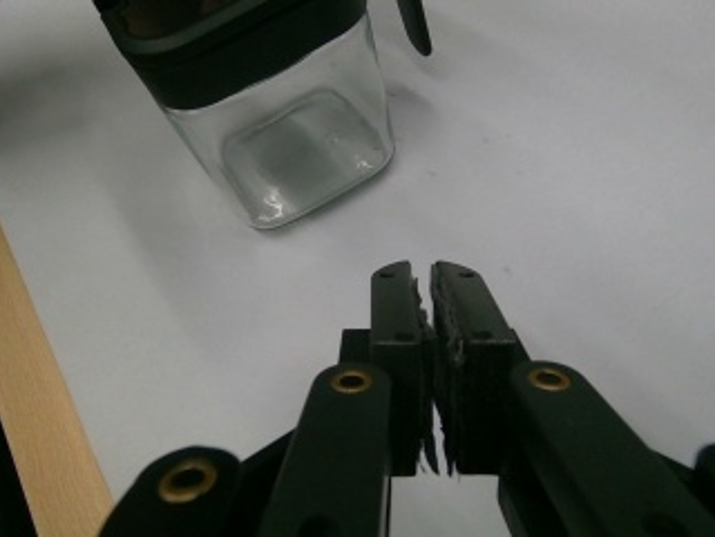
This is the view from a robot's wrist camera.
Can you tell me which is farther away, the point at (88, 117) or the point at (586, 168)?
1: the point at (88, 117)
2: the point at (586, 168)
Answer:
1
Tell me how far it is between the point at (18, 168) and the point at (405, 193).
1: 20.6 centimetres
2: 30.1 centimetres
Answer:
1
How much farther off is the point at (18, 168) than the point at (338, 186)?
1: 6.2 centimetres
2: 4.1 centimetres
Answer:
1
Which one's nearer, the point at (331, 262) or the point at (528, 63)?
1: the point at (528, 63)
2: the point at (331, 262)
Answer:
2
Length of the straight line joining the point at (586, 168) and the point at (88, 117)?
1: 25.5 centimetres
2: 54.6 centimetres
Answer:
1
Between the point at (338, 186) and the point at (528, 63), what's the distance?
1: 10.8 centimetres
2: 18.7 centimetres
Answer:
1
